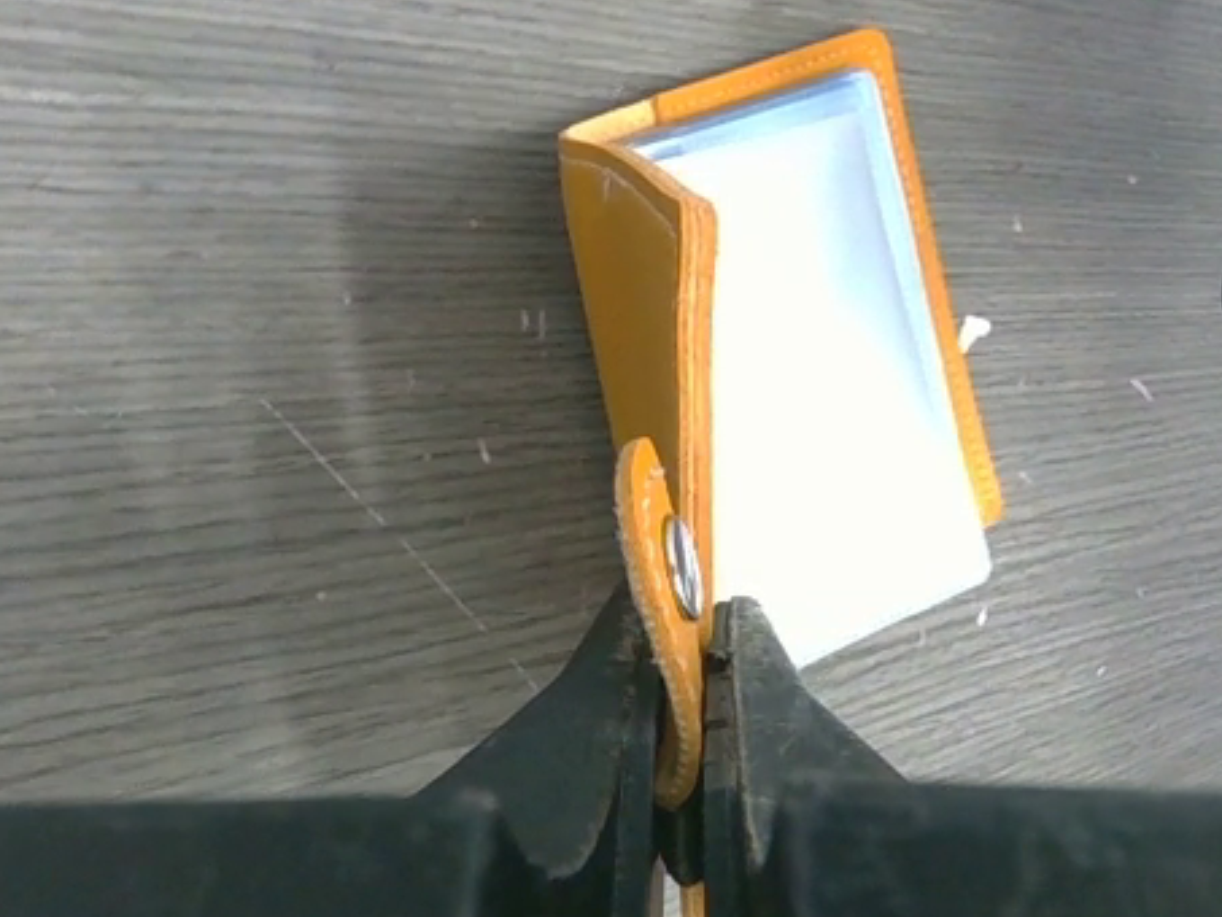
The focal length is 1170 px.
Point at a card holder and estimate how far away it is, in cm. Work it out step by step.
Pixel: (780, 368)
Edge pixels: (710, 79), (851, 644)
Span in the image = √((851 − 710)² + (644 − 79)²) = 582 px
Physical span ≈ 10.4 cm
Depth = focal length × physical span ÷ span in the image = 1170 × 10.4 ÷ 582 = 20.9 cm
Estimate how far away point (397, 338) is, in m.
0.17
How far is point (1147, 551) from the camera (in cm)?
29.6
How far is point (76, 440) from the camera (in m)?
0.15
